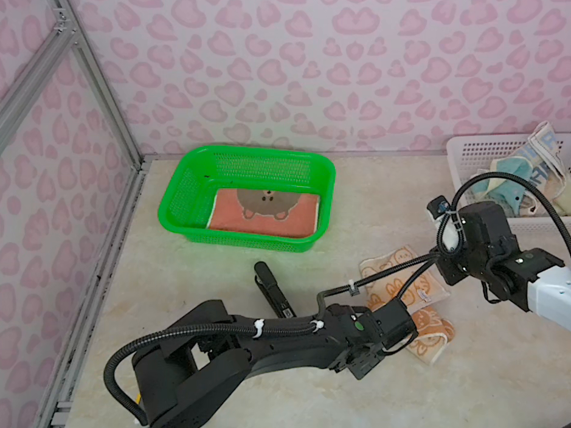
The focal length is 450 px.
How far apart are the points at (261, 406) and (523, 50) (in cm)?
93.4
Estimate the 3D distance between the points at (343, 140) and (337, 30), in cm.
31.8
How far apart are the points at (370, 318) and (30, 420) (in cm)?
68.2
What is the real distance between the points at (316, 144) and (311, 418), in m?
0.690
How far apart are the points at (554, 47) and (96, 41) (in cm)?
102.2
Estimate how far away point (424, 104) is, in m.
1.144
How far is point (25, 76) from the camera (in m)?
0.816
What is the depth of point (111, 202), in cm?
116.5
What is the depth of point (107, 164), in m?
1.143
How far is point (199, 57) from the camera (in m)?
1.044
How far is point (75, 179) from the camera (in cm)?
101.4
